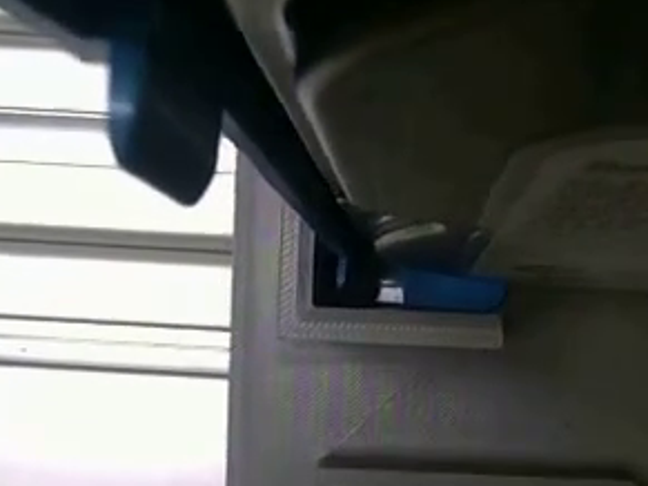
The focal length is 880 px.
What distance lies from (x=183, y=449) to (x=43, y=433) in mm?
29

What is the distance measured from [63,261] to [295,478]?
63 millimetres

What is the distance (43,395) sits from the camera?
176 millimetres

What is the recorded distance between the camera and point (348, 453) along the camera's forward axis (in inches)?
6.33

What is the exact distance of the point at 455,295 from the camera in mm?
144

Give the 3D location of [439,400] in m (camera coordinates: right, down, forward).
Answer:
(0.022, 0.029, 0.160)

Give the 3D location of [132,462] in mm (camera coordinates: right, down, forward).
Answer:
(-38, 44, 173)

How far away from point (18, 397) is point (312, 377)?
6.0cm

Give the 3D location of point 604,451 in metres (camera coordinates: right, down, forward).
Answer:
(0.052, 0.038, 0.156)

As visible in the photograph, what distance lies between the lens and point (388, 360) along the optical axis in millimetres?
162

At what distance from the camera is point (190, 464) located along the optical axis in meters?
0.17

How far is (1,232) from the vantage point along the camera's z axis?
180 mm

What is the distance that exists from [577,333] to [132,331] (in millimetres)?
86

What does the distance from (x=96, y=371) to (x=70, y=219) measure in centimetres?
3.0

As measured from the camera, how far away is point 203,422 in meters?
0.17

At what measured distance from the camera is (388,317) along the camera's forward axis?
12.8cm

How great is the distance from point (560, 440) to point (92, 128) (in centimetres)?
10.8

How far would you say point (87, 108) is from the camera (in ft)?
0.59
